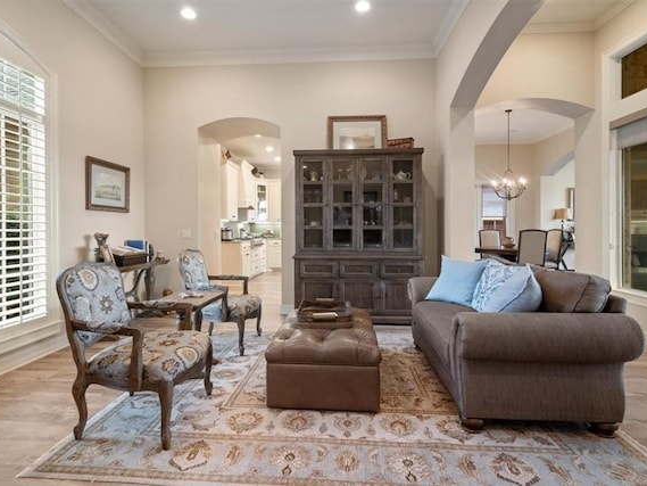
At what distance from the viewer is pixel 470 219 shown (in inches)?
169

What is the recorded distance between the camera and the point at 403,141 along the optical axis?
4692 millimetres

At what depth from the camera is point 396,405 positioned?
8.11 ft

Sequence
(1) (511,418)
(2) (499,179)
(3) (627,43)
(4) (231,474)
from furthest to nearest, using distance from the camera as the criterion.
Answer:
1. (2) (499,179)
2. (3) (627,43)
3. (1) (511,418)
4. (4) (231,474)

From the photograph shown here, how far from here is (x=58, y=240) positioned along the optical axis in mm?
3542

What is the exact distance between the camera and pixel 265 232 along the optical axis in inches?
424

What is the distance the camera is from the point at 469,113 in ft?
14.0

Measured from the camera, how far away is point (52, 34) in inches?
137

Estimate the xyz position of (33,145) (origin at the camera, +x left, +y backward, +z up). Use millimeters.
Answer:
(2652, -3296, 895)

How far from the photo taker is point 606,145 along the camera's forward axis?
4254mm

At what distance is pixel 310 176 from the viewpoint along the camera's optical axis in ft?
15.0

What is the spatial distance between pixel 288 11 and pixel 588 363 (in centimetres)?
417

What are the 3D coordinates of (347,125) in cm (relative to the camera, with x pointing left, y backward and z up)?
(-31, -493, 156)

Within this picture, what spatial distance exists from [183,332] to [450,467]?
1767mm

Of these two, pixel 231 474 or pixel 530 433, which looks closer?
pixel 231 474

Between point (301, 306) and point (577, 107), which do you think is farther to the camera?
point (577, 107)

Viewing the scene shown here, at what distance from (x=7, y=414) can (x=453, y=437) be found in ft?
9.16

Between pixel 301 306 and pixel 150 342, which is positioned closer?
pixel 150 342

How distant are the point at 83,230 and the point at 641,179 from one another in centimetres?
601

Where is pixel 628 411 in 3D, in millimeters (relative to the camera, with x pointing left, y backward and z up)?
(-1984, -2470, -1097)

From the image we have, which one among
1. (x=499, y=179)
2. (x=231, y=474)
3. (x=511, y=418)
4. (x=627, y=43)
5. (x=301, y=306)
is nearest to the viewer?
(x=231, y=474)

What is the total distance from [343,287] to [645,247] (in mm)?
3227

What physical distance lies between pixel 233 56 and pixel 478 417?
4947 millimetres
